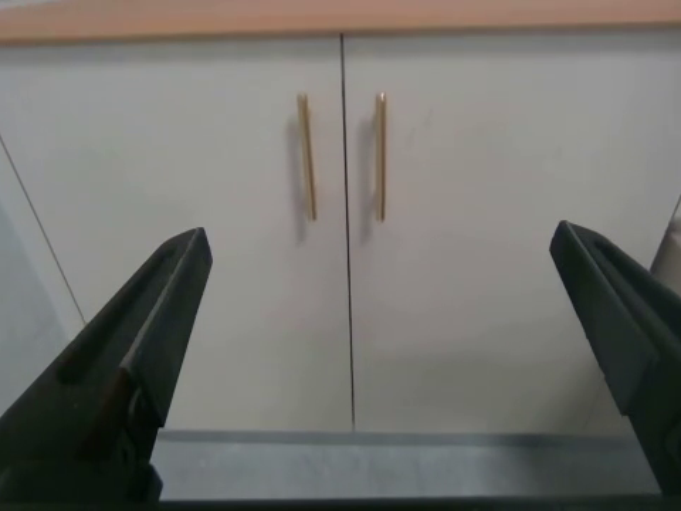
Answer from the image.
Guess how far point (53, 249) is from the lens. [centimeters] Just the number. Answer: 61.1
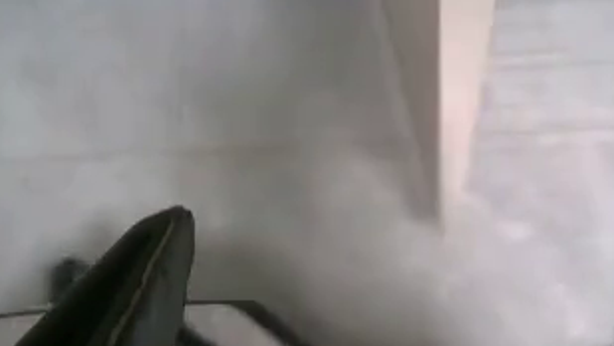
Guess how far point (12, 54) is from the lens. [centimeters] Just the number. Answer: 95.6
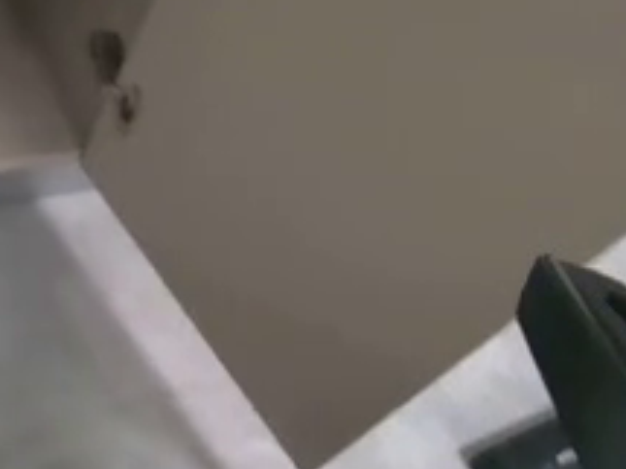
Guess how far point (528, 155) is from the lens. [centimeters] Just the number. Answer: 62.1
